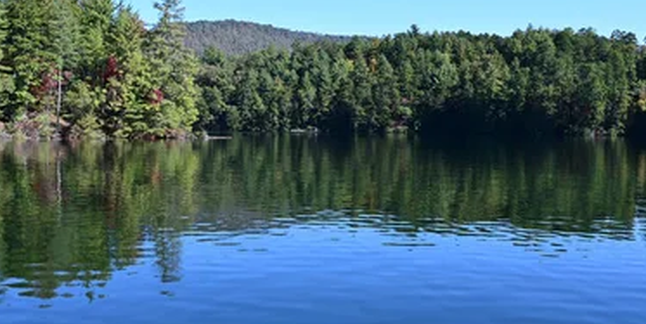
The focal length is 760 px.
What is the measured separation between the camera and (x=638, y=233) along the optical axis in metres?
27.9

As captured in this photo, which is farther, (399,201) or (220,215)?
(399,201)

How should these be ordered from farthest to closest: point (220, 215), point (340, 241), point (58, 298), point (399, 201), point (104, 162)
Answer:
point (104, 162)
point (399, 201)
point (220, 215)
point (340, 241)
point (58, 298)

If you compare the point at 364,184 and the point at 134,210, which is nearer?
the point at 134,210

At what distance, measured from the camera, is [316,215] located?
2999 centimetres

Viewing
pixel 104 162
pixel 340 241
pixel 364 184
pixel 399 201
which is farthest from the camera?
pixel 104 162

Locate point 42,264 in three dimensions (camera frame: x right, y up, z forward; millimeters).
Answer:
(-7220, -2640, 19094)

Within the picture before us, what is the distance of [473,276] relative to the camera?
769 inches

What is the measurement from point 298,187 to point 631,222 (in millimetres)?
16706

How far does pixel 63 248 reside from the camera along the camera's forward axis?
69.5ft

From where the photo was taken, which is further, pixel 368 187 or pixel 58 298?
pixel 368 187

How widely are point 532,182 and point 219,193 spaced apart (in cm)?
1938

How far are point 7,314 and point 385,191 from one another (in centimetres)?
2677

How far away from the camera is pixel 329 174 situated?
50.0m

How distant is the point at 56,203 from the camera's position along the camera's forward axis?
30.2 meters

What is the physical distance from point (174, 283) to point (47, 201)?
50.2ft

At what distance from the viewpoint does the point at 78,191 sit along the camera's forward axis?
114ft

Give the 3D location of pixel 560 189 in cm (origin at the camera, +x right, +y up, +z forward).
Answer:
(1262, -146, 4203)

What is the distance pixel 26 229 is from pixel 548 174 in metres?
37.3

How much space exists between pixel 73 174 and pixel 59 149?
2485 centimetres

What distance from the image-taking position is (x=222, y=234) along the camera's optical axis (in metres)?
24.8

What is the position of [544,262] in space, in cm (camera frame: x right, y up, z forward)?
(605, -275, 2160)

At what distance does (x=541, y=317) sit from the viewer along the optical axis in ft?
51.6
